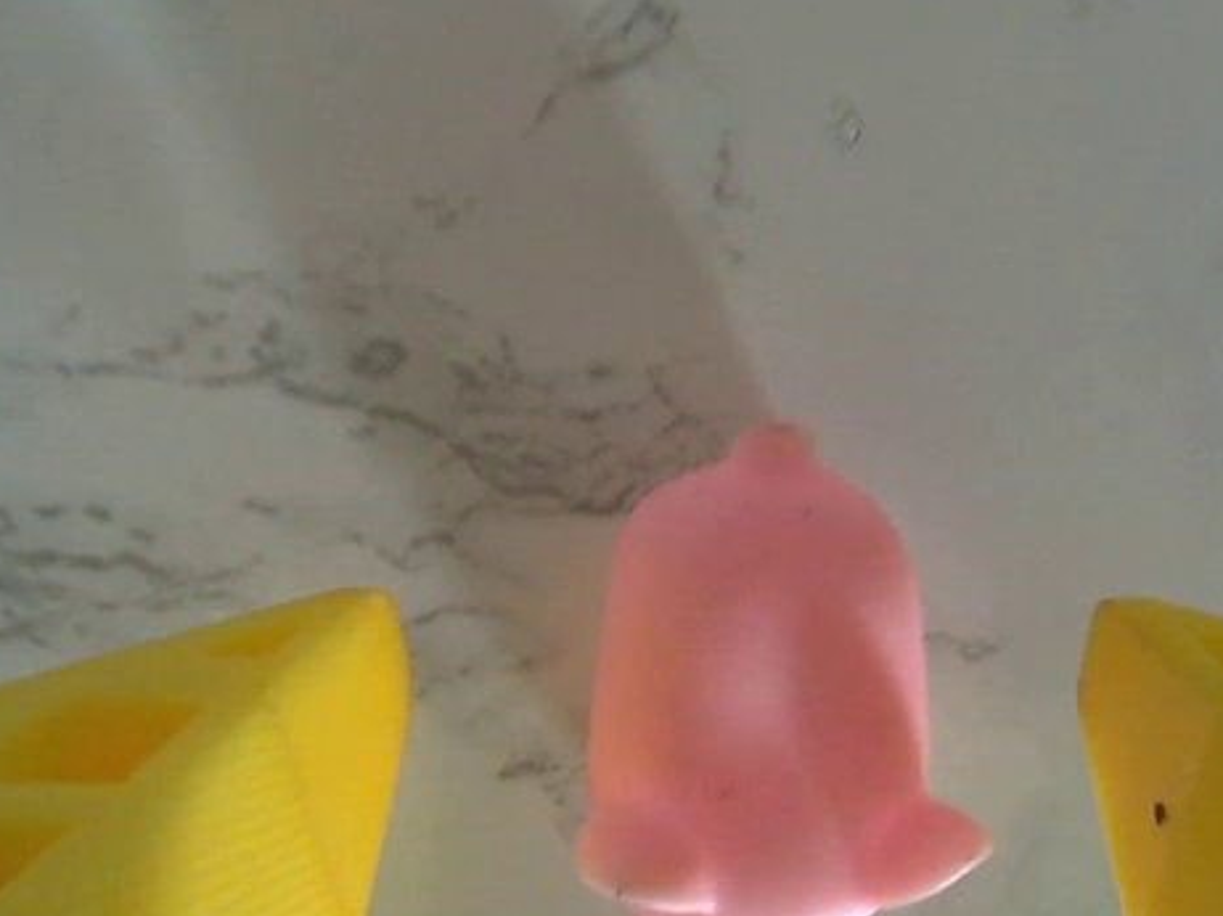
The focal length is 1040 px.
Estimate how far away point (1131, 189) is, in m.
0.12
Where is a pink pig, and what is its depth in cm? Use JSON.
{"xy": [753, 716], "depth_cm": 8.3}
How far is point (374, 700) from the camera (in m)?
0.09
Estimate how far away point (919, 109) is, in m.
0.12
